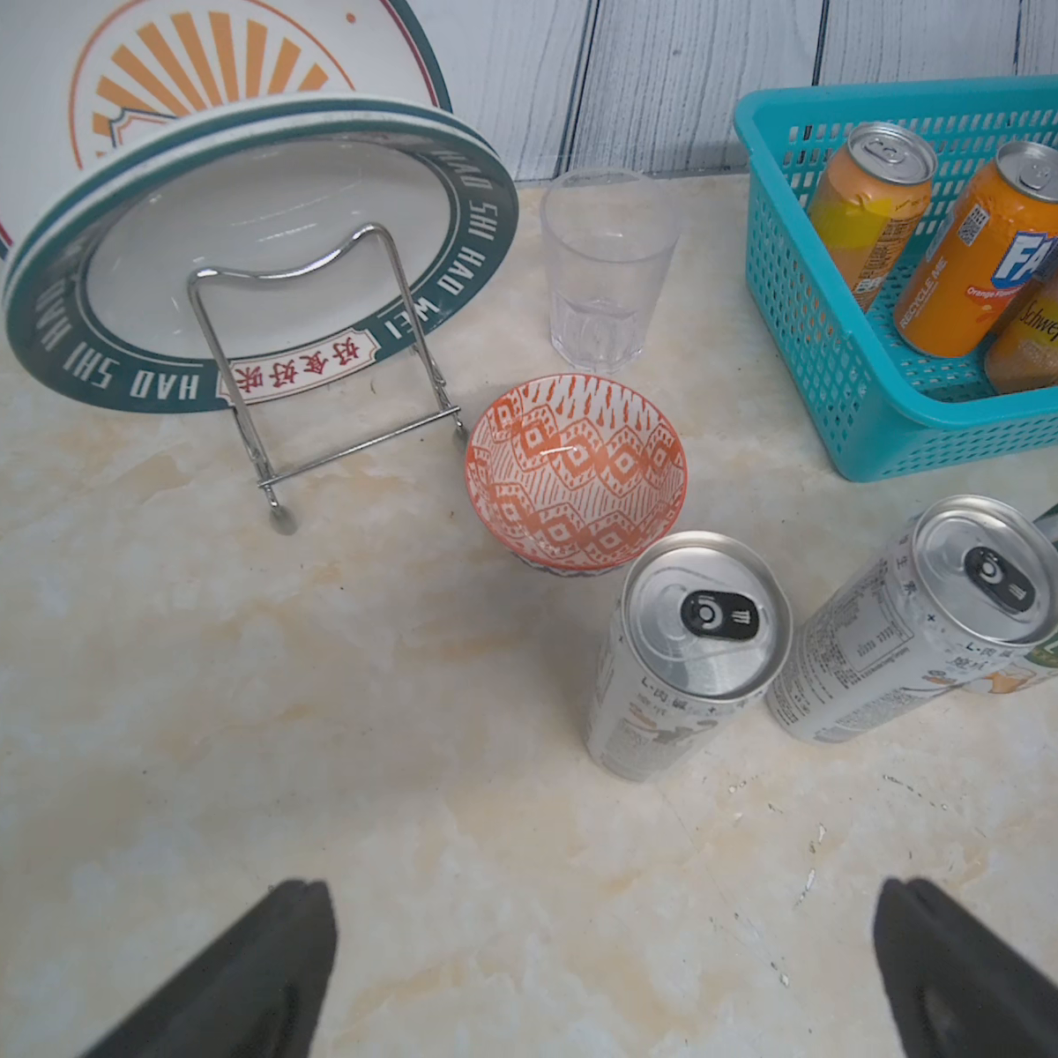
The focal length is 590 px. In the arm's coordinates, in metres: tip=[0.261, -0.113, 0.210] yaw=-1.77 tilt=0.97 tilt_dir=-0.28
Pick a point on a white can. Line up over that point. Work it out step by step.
White can: at (692, 642)
Where the gripper would land: (541, 900)
Offset right in the image ~ 0.038 m
Offset up in the image ~ 0.064 m
Image right, in the arm's axes = (cos(yaw), sin(yaw)) = (cos(-1.77), sin(-1.77)) = (-0.198, -0.980)
Image up, in the arm's axes = (-sin(yaw), cos(yaw)) = (0.980, -0.198)
Move = offset right * image right + offset up * image up = 0.038 * (-0.198, -0.980) + 0.064 * (0.980, -0.198) = (0.055, -0.050) m
Goal = tip + move = (0.261, -0.113) + (0.055, -0.050) = (0.316, -0.163) m
Length of the move = sqrt(0.055**2 + (-0.050)**2) = 0.074 m
Lined up before the move (within 0.02 m)? 0.074 >= 0.02, so no
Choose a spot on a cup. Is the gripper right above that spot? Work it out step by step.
Cup: at (606, 267)
Where the gripper would land: (541, 900)
Offset right in the image ~ 0.024 m
Offset up in the image ~ 0.286 m
Image right, in the arm's axes = (cos(yaw), sin(yaw)) = (cos(-1.77), sin(-1.77)) = (-0.198, -0.980)
Image up, in the arm's axes = (-sin(yaw), cos(yaw)) = (0.980, -0.198)
Move = offset right * image right + offset up * image up = 0.024 * (-0.198, -0.980) + 0.286 * (0.980, -0.198) = (0.276, -0.080) m
Goal = tip + move = (0.261, -0.113) + (0.276, -0.080) = (0.537, -0.193) m
Length of the move = sqrt(0.276**2 + (-0.080)**2) = 0.287 m
Lined up (within 0.02 m)? 0.287 >= 0.02, so no
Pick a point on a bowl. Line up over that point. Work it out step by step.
Bowl: at (577, 468)
Where the gripper would land: (541, 900)
Offset right in the image ~ 0.015 m
Offset up in the image ~ 0.212 m
Image right, in the arm's axes = (cos(yaw), sin(yaw)) = (cos(-1.77), sin(-1.77)) = (-0.198, -0.980)
Image up, in the arm's axes = (-sin(yaw), cos(yaw)) = (0.980, -0.198)
Move = offset right * image right + offset up * image up = 0.015 * (-0.198, -0.980) + 0.212 * (0.980, -0.198) = (0.205, -0.057) m
Goal = tip + move = (0.261, -0.113) + (0.205, -0.057) = (0.466, -0.170) m
Length of the move = sqrt(0.205**2 + (-0.057)**2) = 0.213 m
Lined up before the move (within 0.02 m)? 0.213 >= 0.02, so no
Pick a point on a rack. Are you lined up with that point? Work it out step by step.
Rack: at (284, 522)
Where the gripper would land: (541, 900)
Offset right in the image ~ -0.150 m
Offset up in the image ~ 0.175 m
Image right, in the arm's axes = (cos(yaw), sin(yaw)) = (cos(-1.77), sin(-1.77)) = (-0.198, -0.980)
Image up, in the arm's axes = (-sin(yaw), cos(yaw)) = (0.980, -0.198)
Move = offset right * image right + offset up * image up = -0.150 * (-0.198, -0.980) + 0.175 * (0.980, -0.198) = (0.201, 0.112) m
Goal = tip + move = (0.261, -0.113) + (0.201, 0.112) = (0.462, -0.001) m
Length of the move = sqrt(0.201**2 + 0.112**2) = 0.230 m
Lined up (within 0.02 m)? 0.230 >= 0.02, so no
